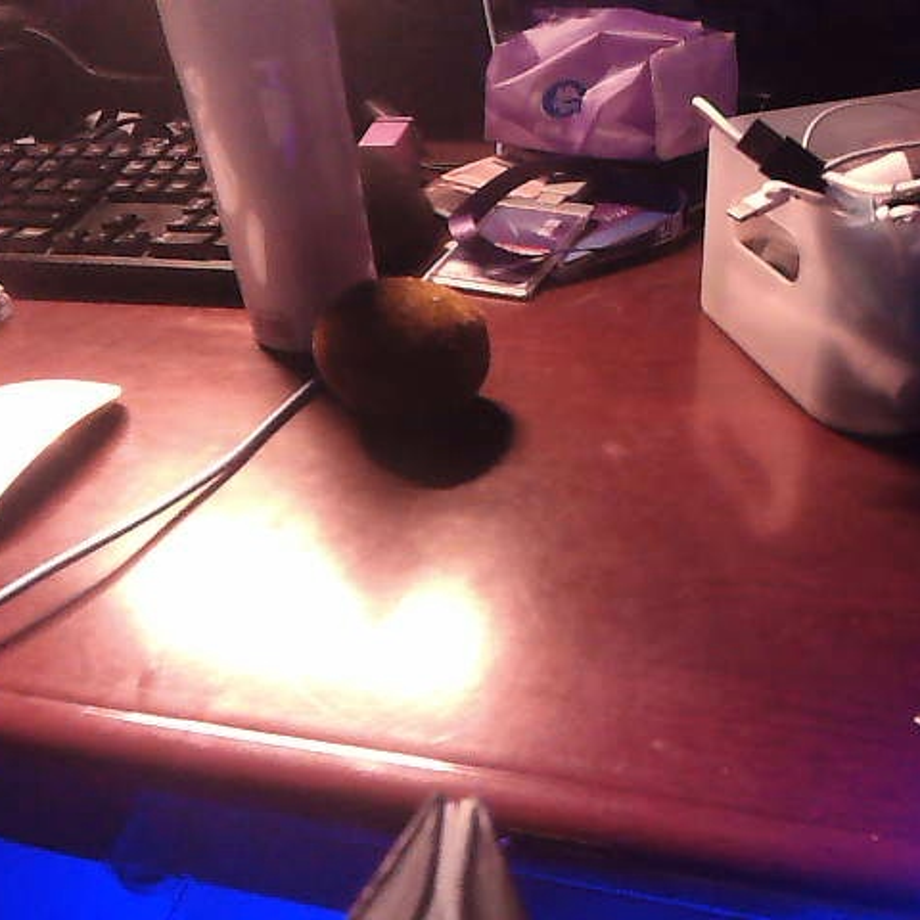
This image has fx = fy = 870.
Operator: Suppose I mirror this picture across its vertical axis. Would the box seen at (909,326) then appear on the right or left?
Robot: left
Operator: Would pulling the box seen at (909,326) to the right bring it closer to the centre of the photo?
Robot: no
